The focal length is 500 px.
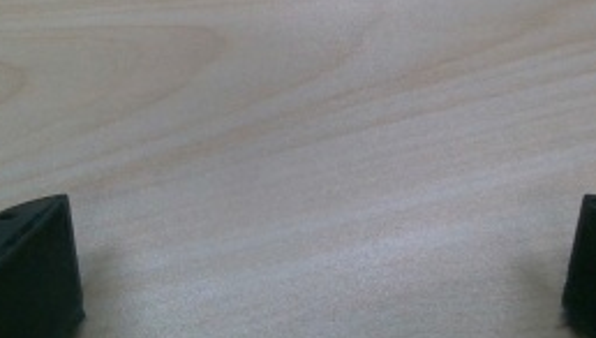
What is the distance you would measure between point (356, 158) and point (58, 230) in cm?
6.3

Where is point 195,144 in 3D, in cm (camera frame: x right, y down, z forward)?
(-2.3, -0.5, 11.2)

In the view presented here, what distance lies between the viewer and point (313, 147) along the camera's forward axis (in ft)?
0.372

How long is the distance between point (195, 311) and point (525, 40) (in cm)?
10.5

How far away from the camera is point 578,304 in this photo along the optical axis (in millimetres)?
89

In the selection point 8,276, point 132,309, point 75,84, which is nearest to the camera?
point 8,276

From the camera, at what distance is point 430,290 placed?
0.100m

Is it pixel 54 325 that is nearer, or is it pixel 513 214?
pixel 54 325

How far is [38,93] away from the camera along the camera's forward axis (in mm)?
116

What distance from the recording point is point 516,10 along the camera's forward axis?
0.136 metres

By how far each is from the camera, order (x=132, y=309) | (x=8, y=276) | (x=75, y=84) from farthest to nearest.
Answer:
(x=75, y=84), (x=132, y=309), (x=8, y=276)

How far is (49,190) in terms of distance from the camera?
4.12 inches

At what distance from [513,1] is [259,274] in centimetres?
10.0

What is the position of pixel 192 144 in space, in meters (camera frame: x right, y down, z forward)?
(-0.024, -0.005, 0.112)

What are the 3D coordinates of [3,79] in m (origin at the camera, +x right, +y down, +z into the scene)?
(-0.071, -0.021, 0.117)

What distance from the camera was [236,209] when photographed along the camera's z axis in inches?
4.14

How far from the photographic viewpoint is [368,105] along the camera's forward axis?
11.9cm

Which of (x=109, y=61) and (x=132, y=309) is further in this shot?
(x=109, y=61)

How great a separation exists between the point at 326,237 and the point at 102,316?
0.153 feet

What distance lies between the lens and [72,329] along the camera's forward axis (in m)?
0.088

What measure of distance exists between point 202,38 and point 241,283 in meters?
0.063

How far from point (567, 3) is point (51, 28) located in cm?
13.5

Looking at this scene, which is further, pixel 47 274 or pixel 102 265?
pixel 102 265
